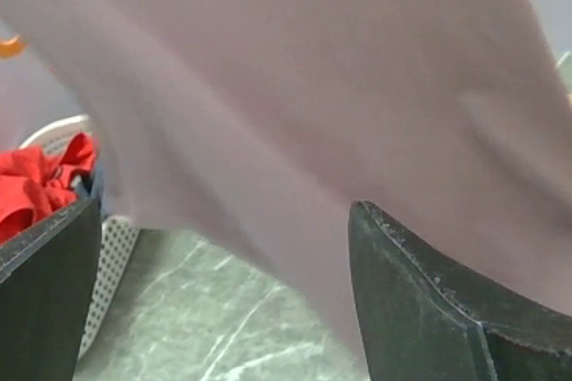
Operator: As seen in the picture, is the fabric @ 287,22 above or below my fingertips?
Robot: above
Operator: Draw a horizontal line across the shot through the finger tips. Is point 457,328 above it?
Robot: no
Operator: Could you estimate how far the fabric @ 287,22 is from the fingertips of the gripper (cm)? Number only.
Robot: 19.9
